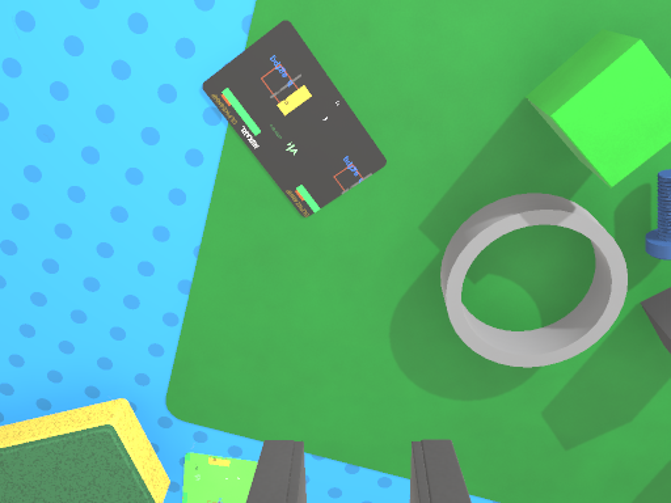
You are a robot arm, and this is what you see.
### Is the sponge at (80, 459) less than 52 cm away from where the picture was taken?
Yep

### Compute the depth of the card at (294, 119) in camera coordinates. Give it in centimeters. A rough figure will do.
About 31 cm

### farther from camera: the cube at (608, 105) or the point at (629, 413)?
The point at (629, 413)

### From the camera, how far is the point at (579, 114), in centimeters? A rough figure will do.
About 26 cm

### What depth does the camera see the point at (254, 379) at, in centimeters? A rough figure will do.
About 38 cm

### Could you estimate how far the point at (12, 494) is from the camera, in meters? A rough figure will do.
About 0.39 m

